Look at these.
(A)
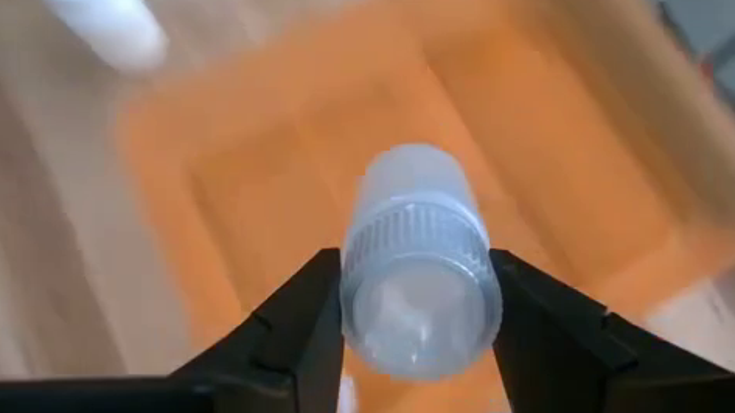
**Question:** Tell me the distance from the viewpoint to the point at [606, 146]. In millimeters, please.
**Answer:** 288 millimeters

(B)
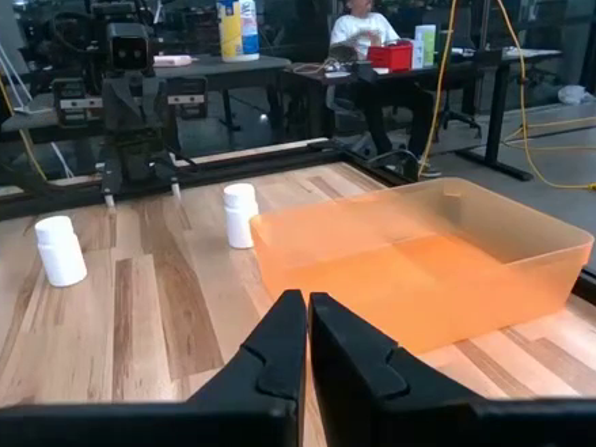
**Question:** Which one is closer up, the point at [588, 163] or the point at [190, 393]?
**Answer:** the point at [190, 393]

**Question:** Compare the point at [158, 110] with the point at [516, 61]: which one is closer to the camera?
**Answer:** the point at [158, 110]

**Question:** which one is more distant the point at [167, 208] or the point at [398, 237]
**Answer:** the point at [167, 208]

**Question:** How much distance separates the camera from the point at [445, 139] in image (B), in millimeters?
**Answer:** 3843 millimeters

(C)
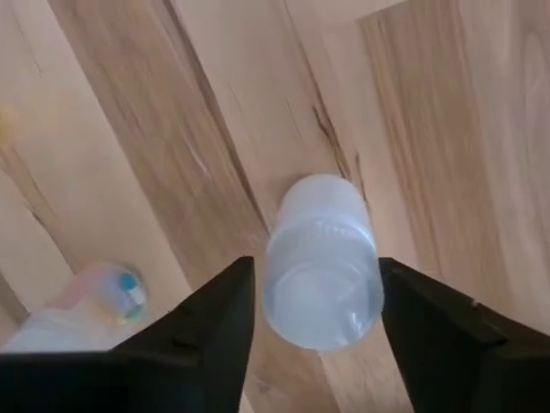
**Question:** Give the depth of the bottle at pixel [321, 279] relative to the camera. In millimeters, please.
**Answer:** 91 millimeters

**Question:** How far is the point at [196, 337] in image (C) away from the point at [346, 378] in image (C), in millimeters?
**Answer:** 136 millimeters

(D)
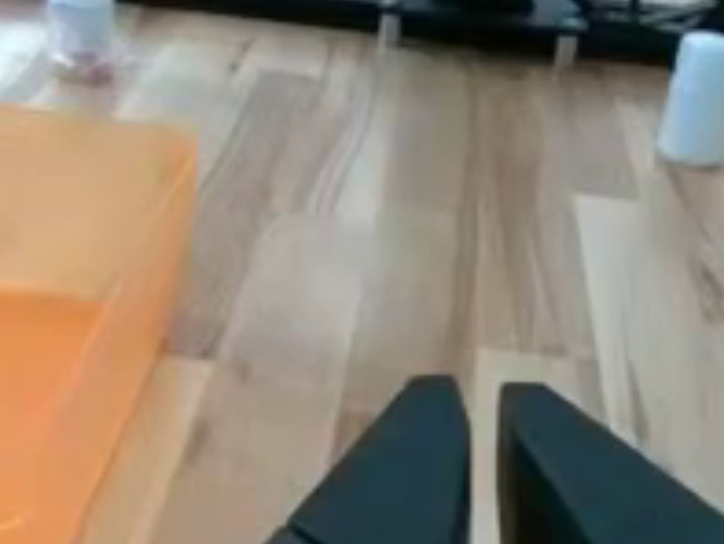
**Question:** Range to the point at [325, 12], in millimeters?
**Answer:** 734 millimeters

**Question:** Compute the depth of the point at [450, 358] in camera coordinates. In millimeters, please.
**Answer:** 421 millimeters

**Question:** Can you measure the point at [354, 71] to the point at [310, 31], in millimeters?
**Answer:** 74 millimeters

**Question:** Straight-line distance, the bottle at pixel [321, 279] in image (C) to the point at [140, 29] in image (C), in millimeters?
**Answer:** 110 millimeters

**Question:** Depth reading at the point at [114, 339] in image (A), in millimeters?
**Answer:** 263 millimeters

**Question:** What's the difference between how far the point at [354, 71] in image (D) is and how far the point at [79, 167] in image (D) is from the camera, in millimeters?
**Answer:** 255 millimeters

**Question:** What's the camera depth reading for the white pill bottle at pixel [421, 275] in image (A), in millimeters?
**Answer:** 95 millimeters

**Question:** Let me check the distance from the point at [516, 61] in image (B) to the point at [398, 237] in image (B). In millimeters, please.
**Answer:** 3022 millimeters

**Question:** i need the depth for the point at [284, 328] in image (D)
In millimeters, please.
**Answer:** 429 millimeters

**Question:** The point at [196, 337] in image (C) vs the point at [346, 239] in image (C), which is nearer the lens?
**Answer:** the point at [196, 337] in image (C)

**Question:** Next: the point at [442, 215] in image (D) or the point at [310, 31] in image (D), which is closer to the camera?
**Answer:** the point at [442, 215] in image (D)

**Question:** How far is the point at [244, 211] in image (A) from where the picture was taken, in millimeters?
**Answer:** 279 millimeters

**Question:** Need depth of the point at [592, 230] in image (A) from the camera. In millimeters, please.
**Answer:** 277 millimeters

